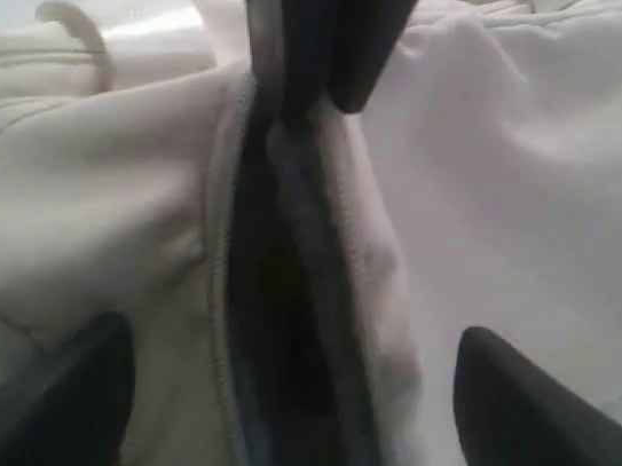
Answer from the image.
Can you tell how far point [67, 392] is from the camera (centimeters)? Approximately 8.7 cm
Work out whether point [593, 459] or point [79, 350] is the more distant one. Point [79, 350]
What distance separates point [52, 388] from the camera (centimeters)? Approximately 8.5 cm
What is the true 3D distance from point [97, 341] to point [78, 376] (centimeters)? Approximately 1.0 cm
